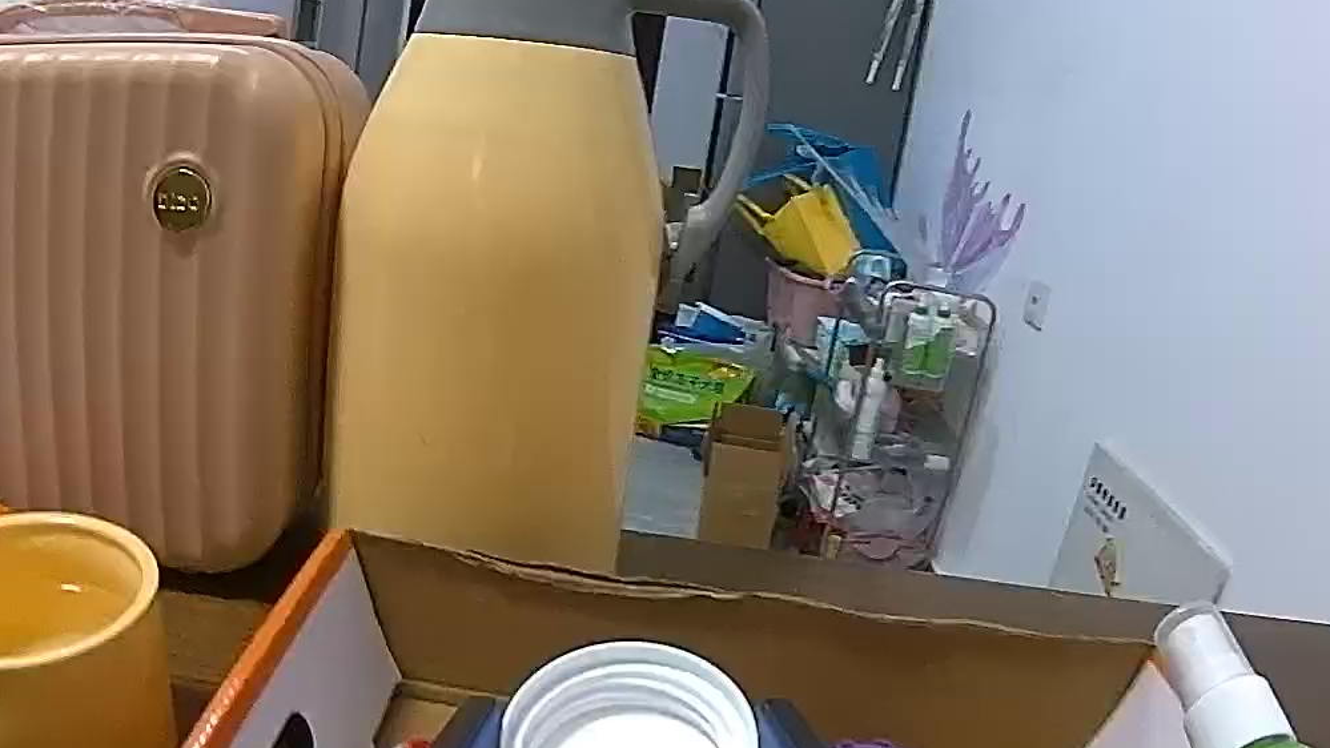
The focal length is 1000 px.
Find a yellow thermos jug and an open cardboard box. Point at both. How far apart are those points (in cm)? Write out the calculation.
Yellow thermos jug: at (502, 258), depth ≈ 36.6 cm
Open cardboard box: at (771, 618), depth ≈ 36.0 cm
Gap across the image ≈ 16.7 cm
Depth gap = 36.6 - 36.0 = 0.6 cm
Distance = √(gap across the image² + depth gap²) = √(16.7² + 0.6²) = 16.7 cm
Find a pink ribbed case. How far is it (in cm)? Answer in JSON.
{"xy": [36, 285], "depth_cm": 35.4}
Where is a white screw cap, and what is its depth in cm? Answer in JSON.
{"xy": [629, 747], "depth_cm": 14.9}
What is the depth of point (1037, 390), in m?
1.69
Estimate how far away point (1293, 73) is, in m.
0.96
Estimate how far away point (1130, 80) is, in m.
1.41
